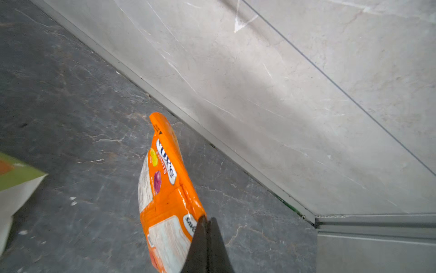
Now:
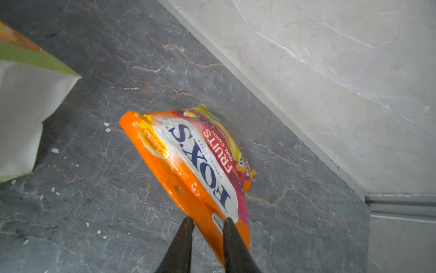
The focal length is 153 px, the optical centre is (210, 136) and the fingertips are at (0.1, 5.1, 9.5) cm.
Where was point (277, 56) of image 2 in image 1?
[223, 116]
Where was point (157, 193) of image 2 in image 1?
[118, 254]
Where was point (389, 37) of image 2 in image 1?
[290, 112]
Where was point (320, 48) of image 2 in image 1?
[250, 114]
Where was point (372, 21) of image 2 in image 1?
[277, 102]
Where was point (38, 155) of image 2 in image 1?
[8, 241]
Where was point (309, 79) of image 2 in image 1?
[250, 133]
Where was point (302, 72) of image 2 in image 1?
[244, 128]
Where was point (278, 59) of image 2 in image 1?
[224, 118]
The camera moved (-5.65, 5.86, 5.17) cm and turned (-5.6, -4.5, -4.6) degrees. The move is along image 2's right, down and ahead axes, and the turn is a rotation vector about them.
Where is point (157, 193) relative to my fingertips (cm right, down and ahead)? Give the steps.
Same point in image 1: (118, 254)
Lens distortion: small, but non-square pixels can throw off triangulation
Estimated depth ≈ 18.5 cm
Right of the camera ≈ -6.4 cm
Down from the camera ≈ 6.4 cm
Offset = (right, down, depth) - fingertips = (-6.4, 6.4, 18.5) - (0.1, 5.1, 9.5) = (-6.5, 1.3, 9.0) cm
Between the fingers? no
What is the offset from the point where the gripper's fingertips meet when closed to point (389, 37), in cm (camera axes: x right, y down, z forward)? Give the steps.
Same point in image 1: (290, 112)
Lens distortion: small
Corrected for the turn = (290, 112) rotated by (5.6, 4.5, 4.6) degrees = (310, 102)
Parallax in x = 310 - 389 = -79 px
Pixels from centre = 310 - 210 = 100 px
Depth = (focal length · move right - pixels from centre · move ahead) / parallax = (153 · (-5.65) - 100 · 5.17) / (-79) = (-864.45 - 517) / (-79) = -1381.45 / (-79) = 17.5 cm
Right of the camera ≈ 20.6 cm
Down from the camera ≈ -10.6 cm
Offset = (right, down, depth) - fingertips = (20.6, -10.6, 17.5) - (0.1, 5.1, 9.5) = (20.5, -15.7, 8.0) cm
Between the fingers? no
